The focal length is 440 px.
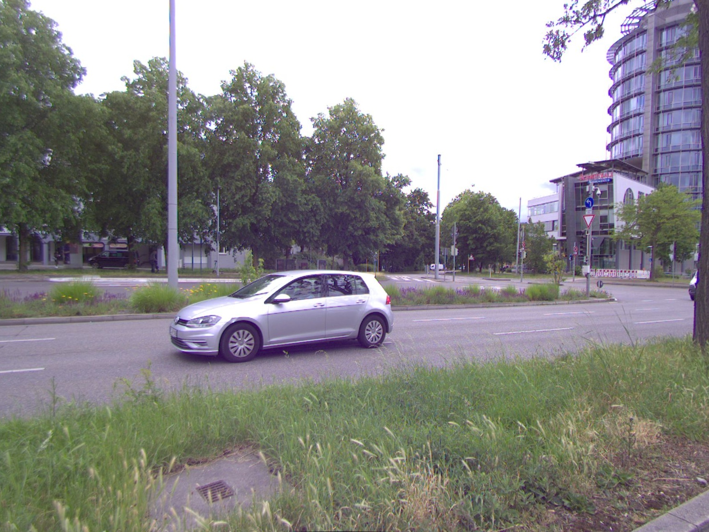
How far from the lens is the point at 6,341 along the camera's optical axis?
7.92 m

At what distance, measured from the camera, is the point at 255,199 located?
110ft

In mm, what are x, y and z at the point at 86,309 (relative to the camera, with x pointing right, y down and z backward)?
(-7416, 1157, -11870)

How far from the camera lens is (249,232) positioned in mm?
33310

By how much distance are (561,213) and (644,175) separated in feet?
64.7

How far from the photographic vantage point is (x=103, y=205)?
29.6 m

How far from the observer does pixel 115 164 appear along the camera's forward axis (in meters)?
28.6

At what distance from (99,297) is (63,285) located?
1014mm

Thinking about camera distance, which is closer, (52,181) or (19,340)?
(19,340)

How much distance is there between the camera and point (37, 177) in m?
25.9

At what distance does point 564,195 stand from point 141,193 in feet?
197

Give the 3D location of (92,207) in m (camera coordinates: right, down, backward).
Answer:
(-17.51, -3.78, -28.82)

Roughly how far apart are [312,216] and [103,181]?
14581 millimetres

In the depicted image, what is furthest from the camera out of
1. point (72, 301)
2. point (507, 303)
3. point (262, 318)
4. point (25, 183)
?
point (25, 183)

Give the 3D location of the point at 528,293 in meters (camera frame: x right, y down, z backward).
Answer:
(8.47, 1.29, -21.48)

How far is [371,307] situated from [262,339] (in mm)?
2237

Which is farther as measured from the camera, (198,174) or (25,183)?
(198,174)

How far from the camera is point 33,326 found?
979 cm

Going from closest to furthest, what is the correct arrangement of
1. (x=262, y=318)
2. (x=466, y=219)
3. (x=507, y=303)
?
(x=262, y=318) < (x=507, y=303) < (x=466, y=219)

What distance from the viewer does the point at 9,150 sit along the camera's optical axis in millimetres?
23099

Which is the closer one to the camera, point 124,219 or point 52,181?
point 52,181

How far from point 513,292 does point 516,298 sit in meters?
0.64

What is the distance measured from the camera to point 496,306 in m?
17.5
